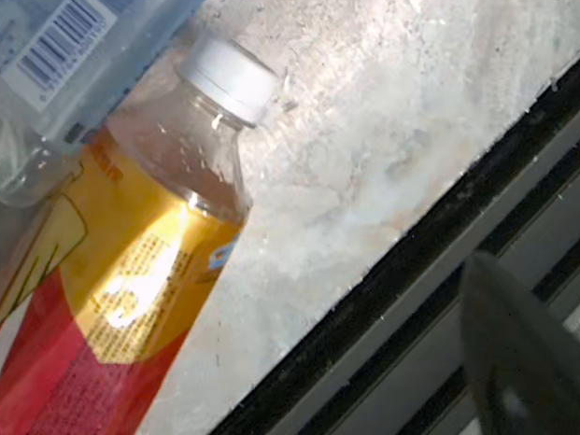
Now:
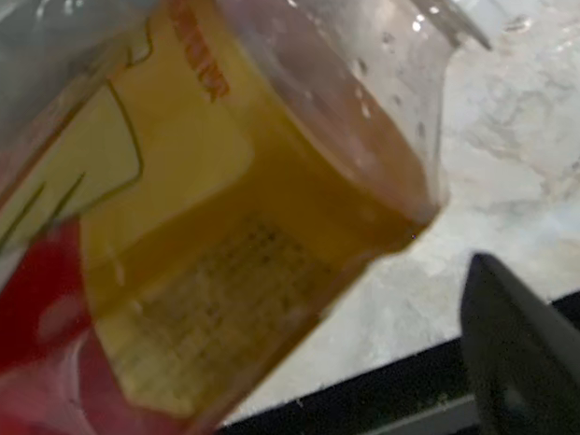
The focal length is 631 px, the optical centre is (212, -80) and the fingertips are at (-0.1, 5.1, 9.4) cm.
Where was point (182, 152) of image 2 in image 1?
[106, 214]
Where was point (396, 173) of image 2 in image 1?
[220, 196]
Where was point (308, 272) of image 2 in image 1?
[180, 258]
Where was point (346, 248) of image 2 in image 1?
[197, 240]
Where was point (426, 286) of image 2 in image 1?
[294, 287]
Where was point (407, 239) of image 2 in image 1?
[235, 231]
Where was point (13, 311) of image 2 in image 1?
[29, 330]
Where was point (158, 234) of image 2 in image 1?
[100, 261]
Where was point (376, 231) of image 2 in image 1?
[214, 230]
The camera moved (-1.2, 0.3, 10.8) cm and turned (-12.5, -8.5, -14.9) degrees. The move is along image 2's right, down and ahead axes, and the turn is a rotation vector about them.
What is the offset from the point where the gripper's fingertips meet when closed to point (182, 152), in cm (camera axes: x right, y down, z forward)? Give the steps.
In image 1: (106, 214)
Lens distortion: small, but non-square pixels can throw off triangulation
Depth by eye ≈ 8.7 cm
Right of the camera ≈ -0.4 cm
Down from the camera ≈ 3.0 cm
Offset = (right, down, depth) - fingertips = (-0.4, 3.0, 8.7) - (-0.1, 5.1, 9.4) = (-0.3, -2.1, -0.7) cm
Would the fingertips close on that exact spot? no
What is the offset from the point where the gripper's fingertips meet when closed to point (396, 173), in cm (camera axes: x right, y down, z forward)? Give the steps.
In image 1: (220, 196)
Lens distortion: small
Corrected for the turn = (220, 196) rotated by (12.5, 8.5, 14.9) degrees = (260, 51)
Disparity in x = 260 - 396 = -136 px
Pixels from centre = 260 - 212 = 48 px
Depth = (focal length * move right - pixels from centre * move ahead) / disparity = (631 * (-1.2) - 48 * 10.8) / (-136) = (-757.2 - 518.4) / (-136) = -1275.6 / (-136) = 9.4 cm
Right of the camera ≈ 2.8 cm
Down from the camera ≈ 3.5 cm
Offset = (right, down, depth) - fingertips = (2.8, 3.5, 9.4) - (-0.1, 5.1, 9.4) = (2.9, -1.6, 0.0) cm
Would the fingertips close on that exact spot? maybe
